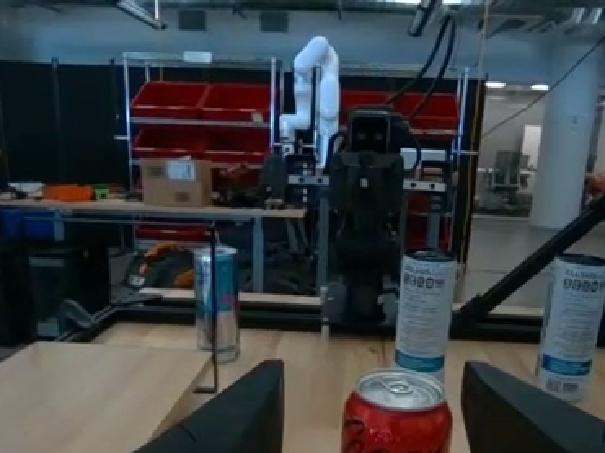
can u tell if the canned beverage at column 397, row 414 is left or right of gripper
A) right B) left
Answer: A
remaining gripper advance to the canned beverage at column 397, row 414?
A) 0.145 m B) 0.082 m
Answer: A
